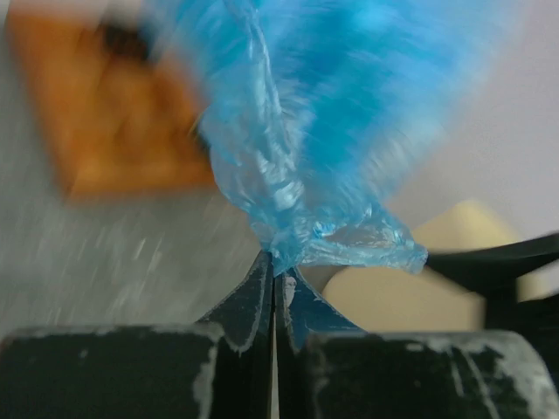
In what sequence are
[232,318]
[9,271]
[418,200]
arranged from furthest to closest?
[418,200] > [9,271] > [232,318]

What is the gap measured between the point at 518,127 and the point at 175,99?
0.65 metres

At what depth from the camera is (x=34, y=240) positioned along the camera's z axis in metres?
0.40

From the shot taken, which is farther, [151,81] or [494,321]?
[151,81]

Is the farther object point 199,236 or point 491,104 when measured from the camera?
point 491,104

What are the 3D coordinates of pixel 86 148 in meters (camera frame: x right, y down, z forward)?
(-0.248, -0.078, 0.482)

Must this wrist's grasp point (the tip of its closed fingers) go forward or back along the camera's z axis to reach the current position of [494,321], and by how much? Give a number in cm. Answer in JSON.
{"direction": "forward", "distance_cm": 15.6}

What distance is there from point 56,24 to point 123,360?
0.62m

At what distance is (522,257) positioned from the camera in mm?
288

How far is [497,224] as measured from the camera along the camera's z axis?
54.0cm

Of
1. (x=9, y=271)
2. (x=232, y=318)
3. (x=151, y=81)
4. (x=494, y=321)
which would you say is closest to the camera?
(x=232, y=318)

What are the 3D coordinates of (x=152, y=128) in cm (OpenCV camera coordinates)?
(-18.7, -11.9, 55.2)

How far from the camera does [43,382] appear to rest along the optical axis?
30 millimetres

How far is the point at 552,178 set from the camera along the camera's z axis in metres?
0.70

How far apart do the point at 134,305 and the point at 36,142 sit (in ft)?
0.76

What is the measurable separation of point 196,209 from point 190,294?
0.444 feet

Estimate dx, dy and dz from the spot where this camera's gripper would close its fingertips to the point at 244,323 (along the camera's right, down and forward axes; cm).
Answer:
(-0.5, 0.5, -7.1)

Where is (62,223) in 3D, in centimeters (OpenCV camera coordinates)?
(-24.6, 1.6, 42.5)

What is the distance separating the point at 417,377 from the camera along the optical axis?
3.0cm

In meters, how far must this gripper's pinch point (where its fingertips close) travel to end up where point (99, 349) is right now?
0.12

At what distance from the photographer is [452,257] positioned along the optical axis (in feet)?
1.03

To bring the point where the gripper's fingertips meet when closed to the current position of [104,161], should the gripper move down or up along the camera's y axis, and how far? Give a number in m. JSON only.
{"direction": "up", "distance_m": 0.083}

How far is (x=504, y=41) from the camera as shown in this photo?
29.10 inches

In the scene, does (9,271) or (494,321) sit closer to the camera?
(494,321)

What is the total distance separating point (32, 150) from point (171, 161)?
175mm

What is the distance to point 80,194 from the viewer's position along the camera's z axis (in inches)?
17.73

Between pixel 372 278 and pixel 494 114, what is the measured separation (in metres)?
0.47
